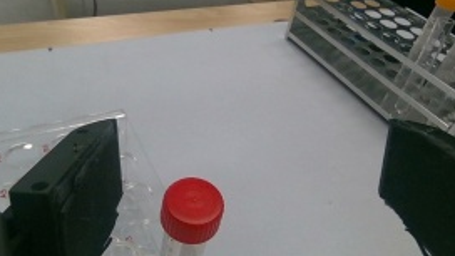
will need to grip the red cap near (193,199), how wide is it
0.8 inches
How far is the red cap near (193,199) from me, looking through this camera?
4.8 inches
